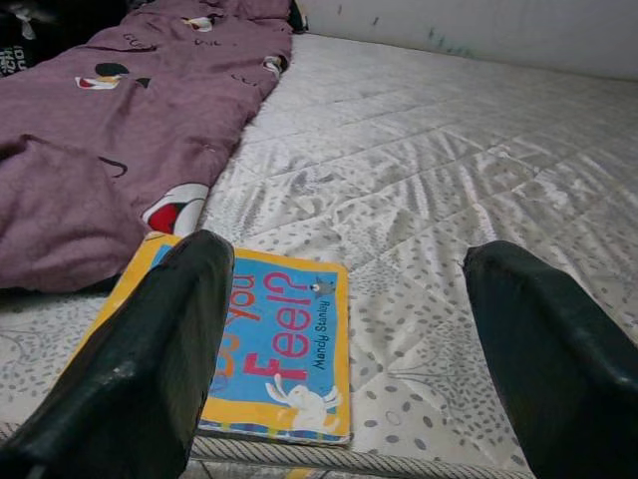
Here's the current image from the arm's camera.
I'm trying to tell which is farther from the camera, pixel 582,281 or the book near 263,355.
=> pixel 582,281
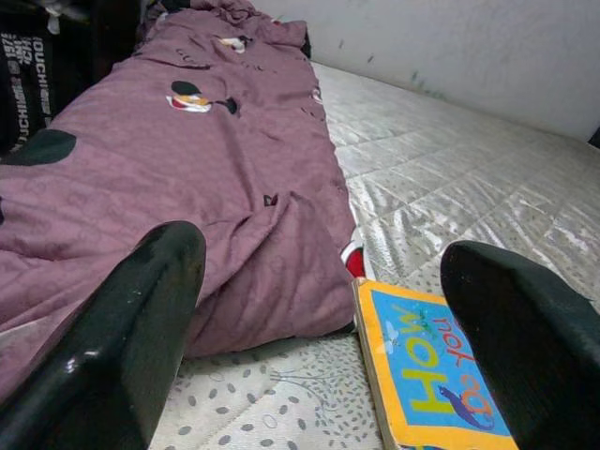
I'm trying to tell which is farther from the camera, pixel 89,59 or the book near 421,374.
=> pixel 89,59
